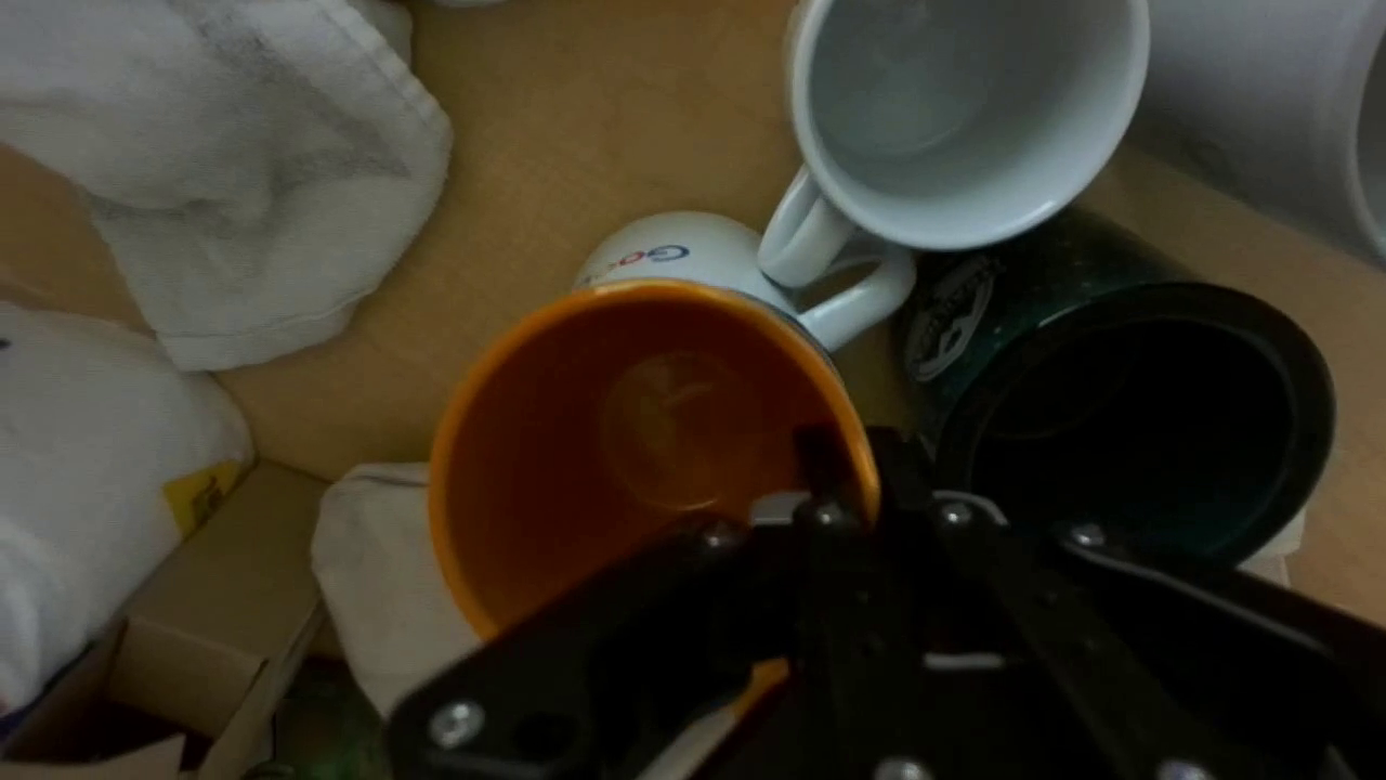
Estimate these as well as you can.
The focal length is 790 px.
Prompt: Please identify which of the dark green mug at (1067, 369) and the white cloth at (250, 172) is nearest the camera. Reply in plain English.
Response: The white cloth sits closer.

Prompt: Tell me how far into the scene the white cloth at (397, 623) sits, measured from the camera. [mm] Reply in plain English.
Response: Close to 303 millimetres.

